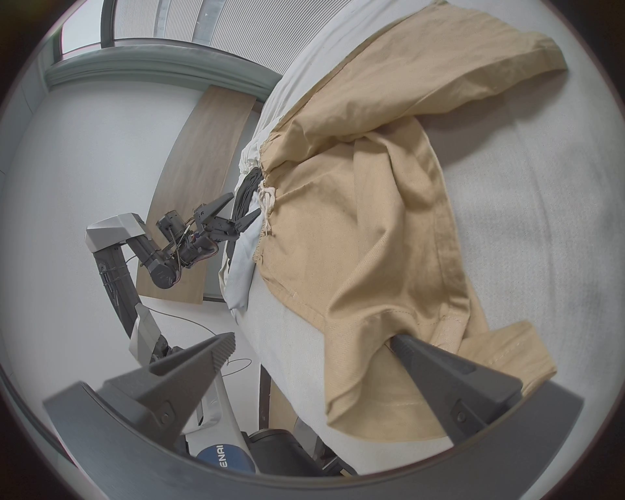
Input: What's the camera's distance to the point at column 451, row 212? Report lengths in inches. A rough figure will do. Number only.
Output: 3
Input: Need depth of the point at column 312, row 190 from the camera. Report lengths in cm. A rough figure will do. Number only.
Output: 21
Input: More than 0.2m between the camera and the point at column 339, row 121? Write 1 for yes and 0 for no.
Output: 0
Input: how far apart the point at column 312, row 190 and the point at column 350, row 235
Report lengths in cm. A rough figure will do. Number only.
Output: 9
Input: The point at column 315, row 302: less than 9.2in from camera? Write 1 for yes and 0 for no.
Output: 1
